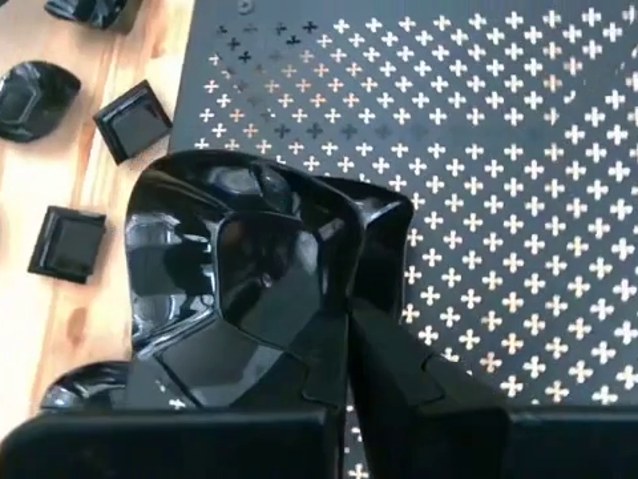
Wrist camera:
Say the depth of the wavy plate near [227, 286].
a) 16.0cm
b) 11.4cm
b
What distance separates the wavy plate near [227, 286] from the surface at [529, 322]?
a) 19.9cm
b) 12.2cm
b
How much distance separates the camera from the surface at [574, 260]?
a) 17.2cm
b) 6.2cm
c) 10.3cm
a
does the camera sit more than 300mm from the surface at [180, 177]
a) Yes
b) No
b
